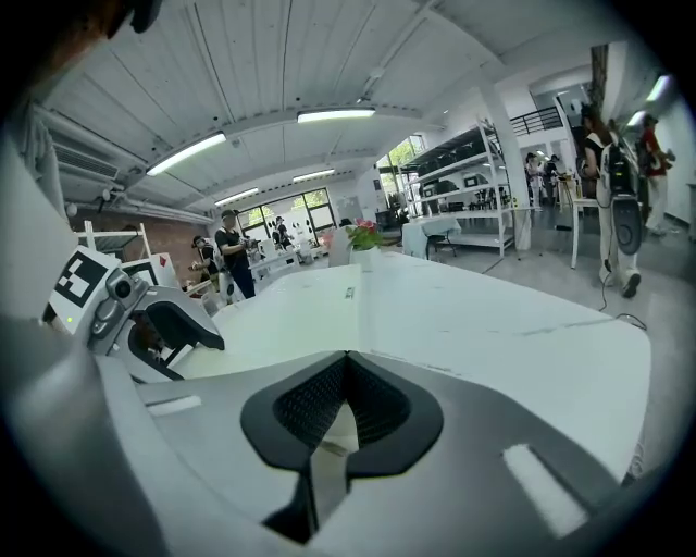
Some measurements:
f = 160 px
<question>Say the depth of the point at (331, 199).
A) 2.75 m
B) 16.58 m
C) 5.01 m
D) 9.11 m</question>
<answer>C</answer>
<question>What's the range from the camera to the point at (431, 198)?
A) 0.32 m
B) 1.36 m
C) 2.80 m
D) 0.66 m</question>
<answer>C</answer>
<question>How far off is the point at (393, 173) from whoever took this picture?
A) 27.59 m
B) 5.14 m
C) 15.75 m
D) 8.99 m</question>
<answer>B</answer>
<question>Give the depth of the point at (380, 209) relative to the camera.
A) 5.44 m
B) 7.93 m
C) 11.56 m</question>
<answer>A</answer>
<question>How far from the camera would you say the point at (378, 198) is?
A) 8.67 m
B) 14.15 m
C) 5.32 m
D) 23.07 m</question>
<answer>C</answer>
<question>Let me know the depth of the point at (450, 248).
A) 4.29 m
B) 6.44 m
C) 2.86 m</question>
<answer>C</answer>
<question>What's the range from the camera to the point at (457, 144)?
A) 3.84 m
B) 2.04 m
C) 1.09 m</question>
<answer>B</answer>
